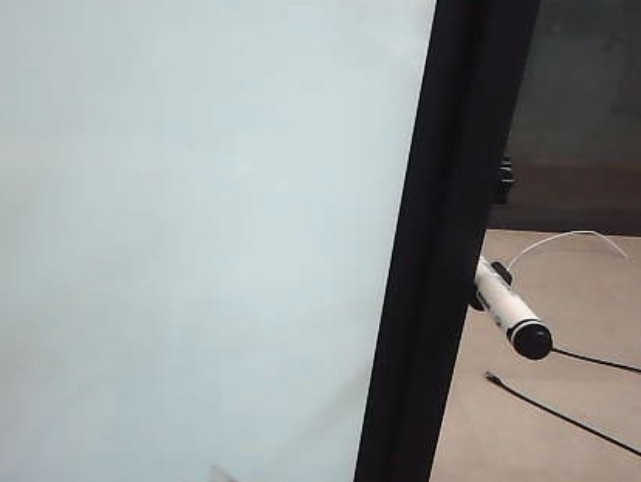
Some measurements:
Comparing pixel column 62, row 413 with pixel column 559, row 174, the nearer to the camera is pixel column 62, row 413.
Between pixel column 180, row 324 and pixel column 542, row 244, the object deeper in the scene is pixel column 542, row 244.
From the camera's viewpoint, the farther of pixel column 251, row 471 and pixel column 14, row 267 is pixel column 251, row 471.
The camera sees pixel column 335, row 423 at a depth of 14.6 inches.
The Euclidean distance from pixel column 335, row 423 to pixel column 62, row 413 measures 5.5 inches.
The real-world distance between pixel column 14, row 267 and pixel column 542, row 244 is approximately 94.3 inches.
